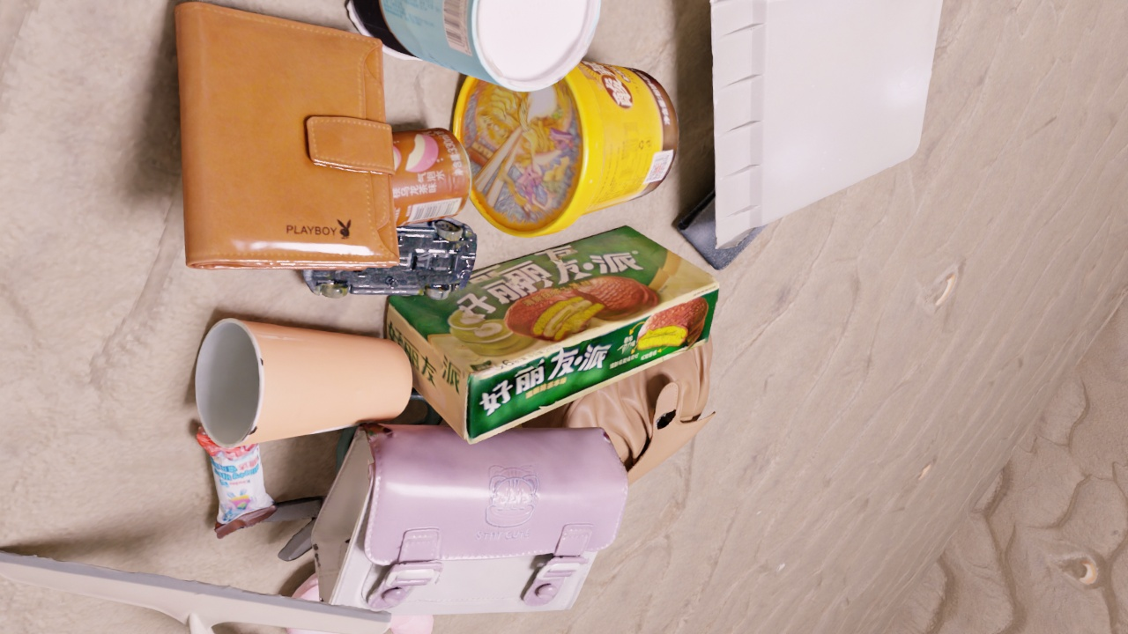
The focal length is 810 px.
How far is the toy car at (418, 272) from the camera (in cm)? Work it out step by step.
Opposite edges: (302, 270), (472, 270)
True size ≈ 11.3 cm
Apparent size = 472 − 302 = 170 px
Distance = focal length × true size ÷ apparent size = 810 × 11.3 ÷ 170 = 53.8 cm
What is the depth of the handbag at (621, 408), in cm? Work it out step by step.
Opposite edges: (524, 425), (711, 343)
True size ≈ 18.7 cm
Apparent size = √((711 − 524)² + (425 − 343)²) = 204 px
Distance = focal length × true size ÷ apparent size = 810 × 18.7 ÷ 204 = 74.2 cm
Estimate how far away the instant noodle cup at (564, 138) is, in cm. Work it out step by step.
Opposite edges: (451, 129), (678, 129)
True size ≈ 15.2 cm
Apparent size = 678 − 451 = 227 px
Distance = focal length × true size ÷ apparent size = 810 × 15.2 ÷ 227 = 54.2 cm
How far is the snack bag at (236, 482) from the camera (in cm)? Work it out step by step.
Opposite edges: (200, 426), (223, 537)
True size ≈ 7.8 cm
Apparent size = √((223 − 200)² + (537 − 426)²) = 113 px
Distance = focal length × true size ÷ apparent size = 810 × 7.8 ÷ 113 = 55.9 cm
